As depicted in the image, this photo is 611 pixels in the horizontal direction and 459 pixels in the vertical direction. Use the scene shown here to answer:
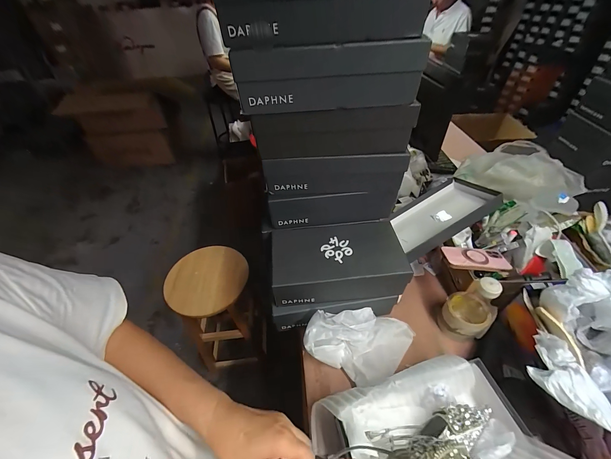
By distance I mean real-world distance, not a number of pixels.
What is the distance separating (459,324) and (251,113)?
61.8 cm

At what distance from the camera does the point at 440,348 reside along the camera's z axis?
620 mm

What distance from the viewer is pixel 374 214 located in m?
0.641

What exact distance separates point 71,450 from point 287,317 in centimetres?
44.5

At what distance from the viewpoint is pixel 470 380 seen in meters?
0.510

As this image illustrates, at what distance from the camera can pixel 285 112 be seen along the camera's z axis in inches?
17.36

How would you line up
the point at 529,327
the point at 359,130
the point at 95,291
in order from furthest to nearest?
the point at 529,327 → the point at 359,130 → the point at 95,291

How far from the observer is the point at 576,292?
456 millimetres

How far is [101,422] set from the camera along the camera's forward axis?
202 millimetres

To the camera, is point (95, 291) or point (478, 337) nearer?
point (95, 291)

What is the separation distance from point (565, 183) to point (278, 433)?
2.869 ft

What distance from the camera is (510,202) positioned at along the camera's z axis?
71.3 cm

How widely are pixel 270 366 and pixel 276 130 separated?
3.460 ft

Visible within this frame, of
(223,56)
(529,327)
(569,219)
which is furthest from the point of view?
(223,56)

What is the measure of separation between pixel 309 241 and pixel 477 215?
1.416ft

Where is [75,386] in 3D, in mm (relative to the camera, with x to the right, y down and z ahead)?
(-179, 122, 202)

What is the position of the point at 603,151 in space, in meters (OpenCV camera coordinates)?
(0.835, -0.219, 0.729)

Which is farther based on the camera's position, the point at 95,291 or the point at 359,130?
the point at 359,130

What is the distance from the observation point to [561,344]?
44.2cm

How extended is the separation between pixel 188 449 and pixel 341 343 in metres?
0.365

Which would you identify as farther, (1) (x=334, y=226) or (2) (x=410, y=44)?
(1) (x=334, y=226)

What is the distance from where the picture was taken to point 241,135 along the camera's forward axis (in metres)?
1.754

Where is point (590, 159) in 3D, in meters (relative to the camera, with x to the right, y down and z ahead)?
(0.845, -0.209, 0.773)
